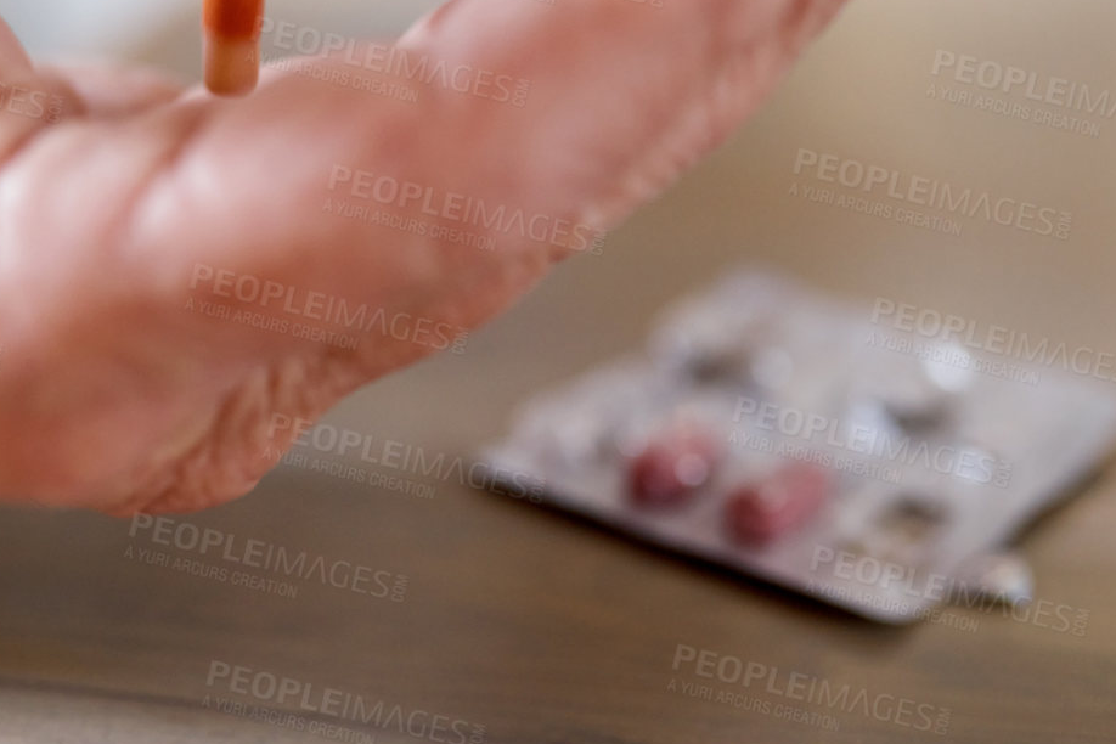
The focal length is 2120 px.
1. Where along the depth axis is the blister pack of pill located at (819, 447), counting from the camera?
roughly 10.4 inches
